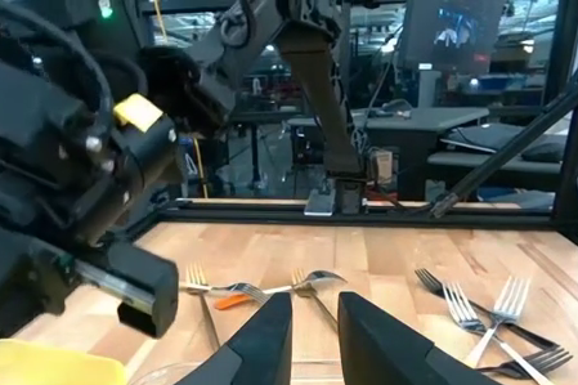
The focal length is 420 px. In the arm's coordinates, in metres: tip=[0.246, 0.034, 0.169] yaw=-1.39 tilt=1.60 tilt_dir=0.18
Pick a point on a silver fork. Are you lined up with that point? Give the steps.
Silver fork: pixel (460, 308)
Where the gripper would land if lowered vertically: below the image
Gap right in the image ~ 0.194 m
Gap up in the image ~ 0.317 m
Image right, in the arm's axes = (cos(yaw), sin(yaw)) = (cos(-1.39), sin(-1.39)) = (0.180, -0.984)
Image up, in the arm's axes = (-sin(yaw), cos(yaw)) = (0.984, 0.180)
Move = gap right * image right + gap up * image up = 0.194 * (0.180, -0.984) + 0.317 * (0.984, 0.180) = (0.347, -0.134) m
Goal = tip + move = (0.246, 0.034) + (0.347, -0.134) = (0.593, -0.100) m
Length of the move = sqrt(0.347**2 + (-0.134)**2) = 0.372 m
Lined up (within 0.02 m)? 0.372 >= 0.02, so no
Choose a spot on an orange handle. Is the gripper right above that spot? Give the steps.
Orange handle: pixel (225, 303)
Where the gripper would land if lowered vertically: below the image
Gap right in the image ~ -0.069 m
Gap up in the image ~ 0.344 m
Image right, in the arm's axes = (cos(yaw), sin(yaw)) = (cos(-1.39), sin(-1.39)) = (0.180, -0.984)
Image up, in the arm's axes = (-sin(yaw), cos(yaw)) = (0.984, 0.180)
Move = gap right * image right + gap up * image up = -0.069 * (0.180, -0.984) + 0.344 * (0.984, 0.180) = (0.326, 0.130) m
Goal = tip + move = (0.246, 0.034) + (0.326, 0.130) = (0.572, 0.164) m
Length of the move = sqrt(0.326**2 + 0.130**2) = 0.351 m
Lined up (within 0.02 m)? 0.351 >= 0.02, so no
